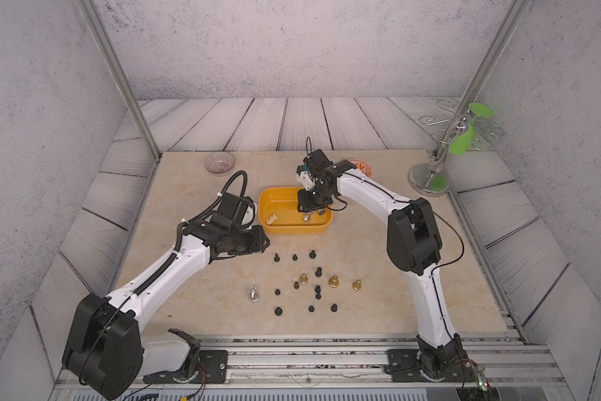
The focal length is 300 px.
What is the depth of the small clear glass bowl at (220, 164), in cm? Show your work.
Physical size ≈ 11.8 cm
Opposite edges: (205, 164), (235, 164)
Size in pixels = 235 − 205 = 30 px
Distance from the camera = focal length × physical size ÷ size in pixels = 300 × 11.8 ÷ 30 = 118.0 cm
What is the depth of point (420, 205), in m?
0.590
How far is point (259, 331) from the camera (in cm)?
80.4
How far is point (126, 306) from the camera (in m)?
0.431
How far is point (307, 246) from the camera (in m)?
0.970
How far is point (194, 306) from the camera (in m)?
0.852
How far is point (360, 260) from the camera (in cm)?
93.7
